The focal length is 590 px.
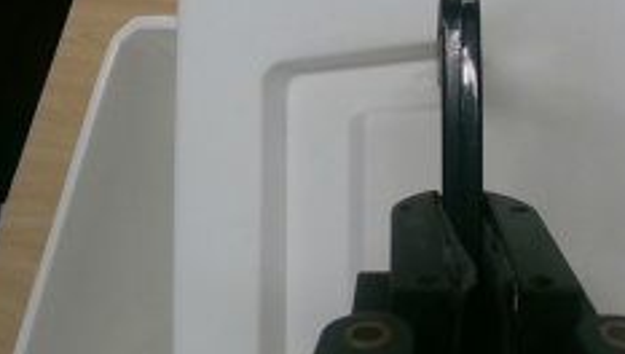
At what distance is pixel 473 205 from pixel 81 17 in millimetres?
555

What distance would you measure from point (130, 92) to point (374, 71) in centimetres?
20.9

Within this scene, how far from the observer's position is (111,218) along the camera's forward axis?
1.168ft

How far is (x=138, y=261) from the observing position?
374 millimetres

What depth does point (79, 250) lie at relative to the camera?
0.343m

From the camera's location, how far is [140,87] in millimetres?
357

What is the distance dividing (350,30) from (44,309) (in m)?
0.241

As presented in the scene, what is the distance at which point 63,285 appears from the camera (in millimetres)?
338

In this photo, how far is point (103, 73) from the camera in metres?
0.346

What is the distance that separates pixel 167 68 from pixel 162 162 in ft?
0.185

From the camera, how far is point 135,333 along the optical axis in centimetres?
38.1

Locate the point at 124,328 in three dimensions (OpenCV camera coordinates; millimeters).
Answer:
(-112, 93, 373)

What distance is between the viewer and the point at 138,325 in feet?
1.250

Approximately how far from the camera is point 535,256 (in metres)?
0.079

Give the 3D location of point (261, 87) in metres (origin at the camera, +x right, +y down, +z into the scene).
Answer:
(-0.016, -0.029, 0.197)

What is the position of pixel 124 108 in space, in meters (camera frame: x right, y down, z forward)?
(-0.103, -0.038, 0.352)
